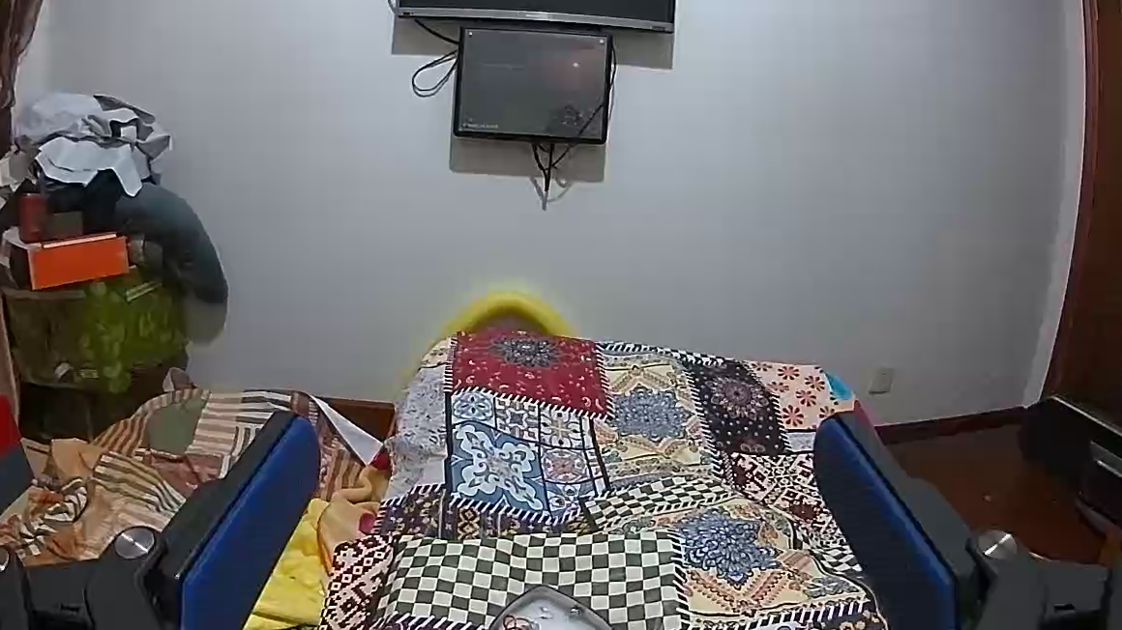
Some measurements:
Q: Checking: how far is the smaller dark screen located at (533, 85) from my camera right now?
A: 1.47 m
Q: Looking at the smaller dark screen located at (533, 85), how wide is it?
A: 0.38 m
